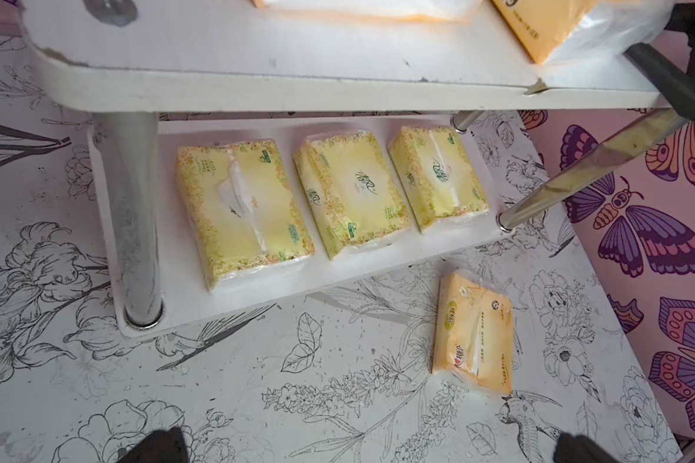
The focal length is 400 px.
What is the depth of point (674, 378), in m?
0.67
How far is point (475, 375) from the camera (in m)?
0.47
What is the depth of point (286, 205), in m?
0.37
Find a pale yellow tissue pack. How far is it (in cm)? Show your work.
Pixel: (251, 234)
Endpoints: (226, 145), (262, 269)
Size in pixels = √((262 - 226)² + (269 - 145)²) = 129 px
True size ≈ 11.8 cm
Distance from the camera = focal length × true size / size in pixels = 400 × 11.8 / 129 = 36.6 cm
